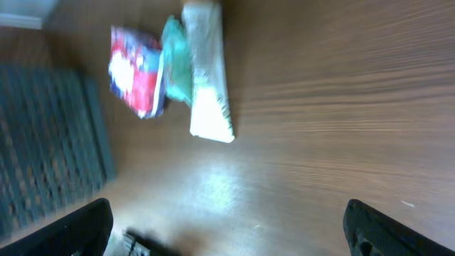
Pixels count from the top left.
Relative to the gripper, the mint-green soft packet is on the left.
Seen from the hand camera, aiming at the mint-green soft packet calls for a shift up.
